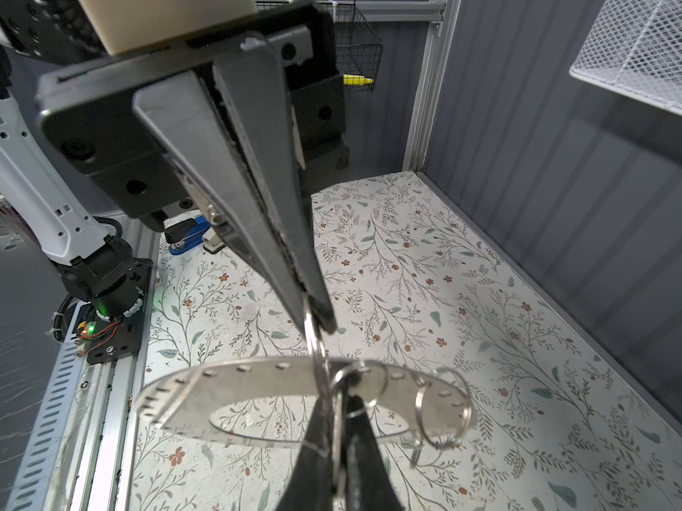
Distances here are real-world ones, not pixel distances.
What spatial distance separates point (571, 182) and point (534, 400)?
353 mm

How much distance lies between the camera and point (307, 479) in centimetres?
6.3

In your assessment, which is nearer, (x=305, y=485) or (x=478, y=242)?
(x=305, y=485)

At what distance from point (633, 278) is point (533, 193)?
0.208 metres

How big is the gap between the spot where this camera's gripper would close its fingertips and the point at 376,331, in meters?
0.421

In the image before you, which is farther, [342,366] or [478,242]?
[478,242]

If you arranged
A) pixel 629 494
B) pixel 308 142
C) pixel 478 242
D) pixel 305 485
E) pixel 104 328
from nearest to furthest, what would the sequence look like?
1. pixel 305 485
2. pixel 308 142
3. pixel 629 494
4. pixel 104 328
5. pixel 478 242

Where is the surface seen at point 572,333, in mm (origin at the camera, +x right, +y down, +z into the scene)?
(409, 129, 510)

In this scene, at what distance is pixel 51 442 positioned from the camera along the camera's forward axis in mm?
379

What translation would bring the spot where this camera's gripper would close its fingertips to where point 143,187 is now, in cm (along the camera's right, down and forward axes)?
(-7.6, -7.4, 1.7)

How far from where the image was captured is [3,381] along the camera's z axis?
42.9 cm

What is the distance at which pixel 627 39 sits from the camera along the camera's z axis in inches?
12.17

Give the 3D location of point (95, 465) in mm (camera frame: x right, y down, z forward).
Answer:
(-310, 249, 368)

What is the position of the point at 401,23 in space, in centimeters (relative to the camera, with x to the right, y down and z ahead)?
(14.1, -51.1, 65.9)

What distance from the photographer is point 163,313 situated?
51.9 centimetres

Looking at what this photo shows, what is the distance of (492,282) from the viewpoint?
1.920 feet

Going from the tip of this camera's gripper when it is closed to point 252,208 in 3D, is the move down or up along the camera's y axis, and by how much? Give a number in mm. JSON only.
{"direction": "up", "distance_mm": 60}

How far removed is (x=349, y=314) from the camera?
0.527 m

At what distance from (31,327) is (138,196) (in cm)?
60.2

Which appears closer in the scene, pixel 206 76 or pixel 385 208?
pixel 206 76

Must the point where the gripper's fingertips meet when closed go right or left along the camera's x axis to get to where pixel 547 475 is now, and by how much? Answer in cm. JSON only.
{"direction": "right", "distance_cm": 26.5}

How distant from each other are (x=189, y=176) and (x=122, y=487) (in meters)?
0.451

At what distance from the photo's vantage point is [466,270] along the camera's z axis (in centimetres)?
60.8

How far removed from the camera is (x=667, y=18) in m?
0.281

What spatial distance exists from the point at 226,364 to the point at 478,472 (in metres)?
0.419

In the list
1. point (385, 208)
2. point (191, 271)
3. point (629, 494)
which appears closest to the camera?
point (629, 494)

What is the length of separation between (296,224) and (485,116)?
28.50 inches
